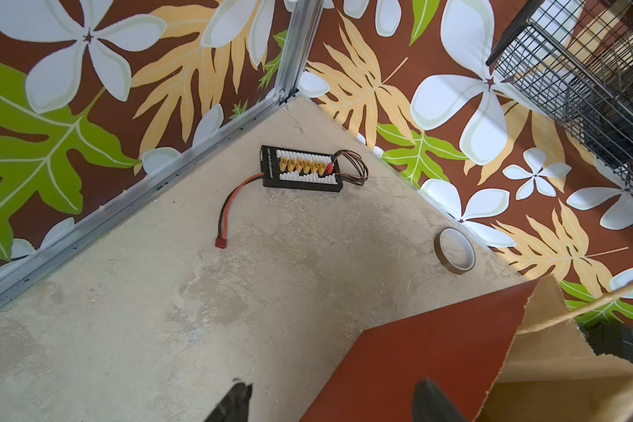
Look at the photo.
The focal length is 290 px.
Input: Given the tape roll, is the black connector board at <285, 168> down or up from it in the picture?
Output: up
Input: To get the black connector board at <285, 168> over to the tape roll, would it have to go right or left in the image?
Output: right
Input: Would the gripper, opening to 120 mm, be wide enough for the black connector board at <285, 168>? Write 1 for yes and 0 for no.
Output: 1
